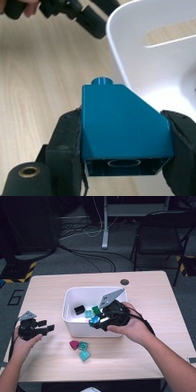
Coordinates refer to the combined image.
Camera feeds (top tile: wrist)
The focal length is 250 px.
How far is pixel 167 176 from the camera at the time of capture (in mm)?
94

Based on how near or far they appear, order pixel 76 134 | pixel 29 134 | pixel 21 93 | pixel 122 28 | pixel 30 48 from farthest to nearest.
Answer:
pixel 30 48 → pixel 21 93 → pixel 29 134 → pixel 122 28 → pixel 76 134

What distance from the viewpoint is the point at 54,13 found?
28.3cm

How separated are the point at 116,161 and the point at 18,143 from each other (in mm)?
245

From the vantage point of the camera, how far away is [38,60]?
38.4cm

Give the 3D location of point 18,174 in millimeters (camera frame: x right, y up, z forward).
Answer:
(-22, -21, 68)

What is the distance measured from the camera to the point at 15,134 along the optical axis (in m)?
0.320

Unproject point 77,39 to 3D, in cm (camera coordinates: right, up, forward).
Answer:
(-3.3, 9.1, 40.4)

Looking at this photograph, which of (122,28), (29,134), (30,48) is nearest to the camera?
(122,28)

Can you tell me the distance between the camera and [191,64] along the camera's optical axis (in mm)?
320

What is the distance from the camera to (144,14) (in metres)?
0.231

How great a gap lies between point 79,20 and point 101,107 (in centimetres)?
21.8

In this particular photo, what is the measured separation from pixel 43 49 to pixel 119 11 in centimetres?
20.9

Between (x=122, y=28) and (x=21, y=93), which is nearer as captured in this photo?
(x=122, y=28)

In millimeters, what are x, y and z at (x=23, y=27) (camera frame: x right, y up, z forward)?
(-122, 116, 424)

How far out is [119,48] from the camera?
251 millimetres

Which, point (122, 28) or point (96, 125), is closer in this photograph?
point (96, 125)

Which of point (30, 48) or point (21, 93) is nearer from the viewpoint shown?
point (21, 93)

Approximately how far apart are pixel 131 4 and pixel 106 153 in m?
0.165

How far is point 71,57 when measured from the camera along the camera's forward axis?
38.6cm

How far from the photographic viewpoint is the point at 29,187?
63 mm

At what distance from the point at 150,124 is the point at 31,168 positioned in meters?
0.047

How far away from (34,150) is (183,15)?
0.225 meters
